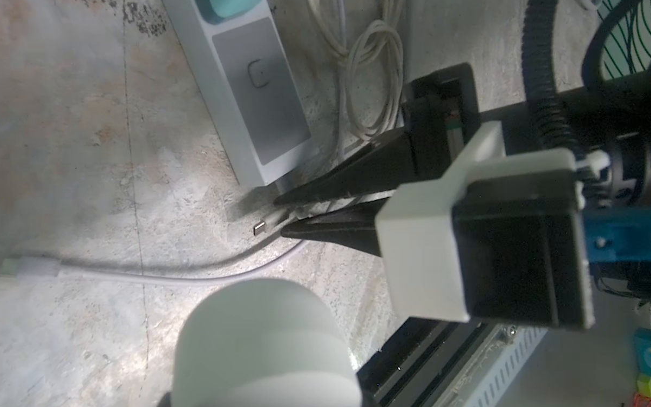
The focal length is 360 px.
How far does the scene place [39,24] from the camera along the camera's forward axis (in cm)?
14.6

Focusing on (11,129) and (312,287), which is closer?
(11,129)

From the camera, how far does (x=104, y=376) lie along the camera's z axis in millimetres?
169

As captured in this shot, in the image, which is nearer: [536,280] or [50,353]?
[536,280]

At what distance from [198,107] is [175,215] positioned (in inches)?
2.31

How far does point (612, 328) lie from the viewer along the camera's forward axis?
612 millimetres

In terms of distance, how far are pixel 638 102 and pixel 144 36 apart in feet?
0.72

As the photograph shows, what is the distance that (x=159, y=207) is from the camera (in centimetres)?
18.4

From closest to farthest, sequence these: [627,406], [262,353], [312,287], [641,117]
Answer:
[262,353] → [641,117] → [312,287] → [627,406]

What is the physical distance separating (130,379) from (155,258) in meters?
0.06

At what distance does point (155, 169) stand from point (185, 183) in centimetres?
1.8

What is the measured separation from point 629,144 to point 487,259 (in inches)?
4.73

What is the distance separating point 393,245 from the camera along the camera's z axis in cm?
10.3

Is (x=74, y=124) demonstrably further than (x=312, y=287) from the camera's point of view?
No

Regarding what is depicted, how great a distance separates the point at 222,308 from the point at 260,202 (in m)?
0.15

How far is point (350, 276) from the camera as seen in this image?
0.909 feet

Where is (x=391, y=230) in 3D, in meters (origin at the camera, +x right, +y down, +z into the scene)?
(0.016, 0.007, 0.102)

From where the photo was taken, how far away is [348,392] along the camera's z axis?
0.253 ft

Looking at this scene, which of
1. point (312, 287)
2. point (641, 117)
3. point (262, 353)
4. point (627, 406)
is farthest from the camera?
point (627, 406)

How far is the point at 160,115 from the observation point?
0.18m

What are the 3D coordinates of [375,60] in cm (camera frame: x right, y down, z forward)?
(3.6, -10.3, 29.0)

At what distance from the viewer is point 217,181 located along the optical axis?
20.6 centimetres

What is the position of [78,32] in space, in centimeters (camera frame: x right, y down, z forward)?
(-11.9, -7.7, 15.6)
